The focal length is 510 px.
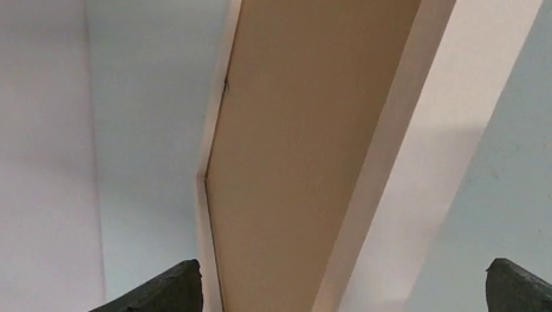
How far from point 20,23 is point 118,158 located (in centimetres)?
16.2

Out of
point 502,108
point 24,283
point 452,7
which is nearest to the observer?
point 452,7

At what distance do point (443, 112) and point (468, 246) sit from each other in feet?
0.751

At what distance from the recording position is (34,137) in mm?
588

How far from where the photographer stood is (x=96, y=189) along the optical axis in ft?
2.112

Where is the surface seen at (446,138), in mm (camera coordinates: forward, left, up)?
(115, -40, 4)

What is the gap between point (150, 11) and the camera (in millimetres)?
520

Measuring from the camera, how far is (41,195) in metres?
0.601

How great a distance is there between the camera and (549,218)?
27.5cm

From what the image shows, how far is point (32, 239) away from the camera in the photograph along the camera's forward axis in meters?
0.602

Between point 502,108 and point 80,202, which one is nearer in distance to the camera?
point 502,108

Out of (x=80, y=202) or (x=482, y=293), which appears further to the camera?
(x=80, y=202)

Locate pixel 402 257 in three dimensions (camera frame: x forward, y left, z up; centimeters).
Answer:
(12.7, -3.3, -2.6)

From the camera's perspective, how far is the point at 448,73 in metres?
0.108

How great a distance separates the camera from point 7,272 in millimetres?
589

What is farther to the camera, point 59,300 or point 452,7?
point 59,300

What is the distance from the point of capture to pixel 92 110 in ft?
2.049

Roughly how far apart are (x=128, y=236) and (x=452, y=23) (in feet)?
1.834

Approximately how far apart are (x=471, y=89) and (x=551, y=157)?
0.647ft

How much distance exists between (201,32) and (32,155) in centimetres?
25.4

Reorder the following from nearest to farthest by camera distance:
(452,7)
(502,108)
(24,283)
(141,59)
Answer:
(452,7)
(502,108)
(141,59)
(24,283)

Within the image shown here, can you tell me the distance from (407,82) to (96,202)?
1.934 feet

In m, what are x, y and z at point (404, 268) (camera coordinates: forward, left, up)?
(0.128, -0.034, -0.030)
